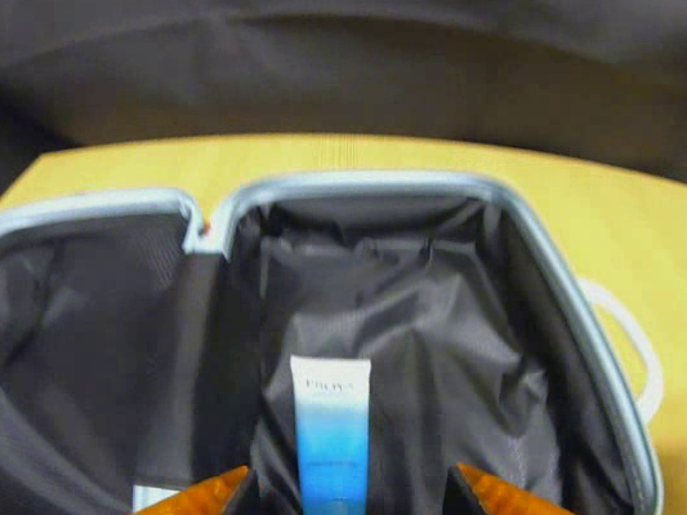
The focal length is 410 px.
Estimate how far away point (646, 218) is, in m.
0.424
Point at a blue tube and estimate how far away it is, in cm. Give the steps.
Pixel: (330, 443)
Endpoints: (295, 449), (369, 449)
Apparent span = 369 − 295 = 74 px
Physical span ≈ 3.9 cm
Distance = focal length × physical span / apparent span = 410 × 3.9 / 74 = 21.6 cm
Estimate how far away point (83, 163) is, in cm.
41.2
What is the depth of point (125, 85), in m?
0.365
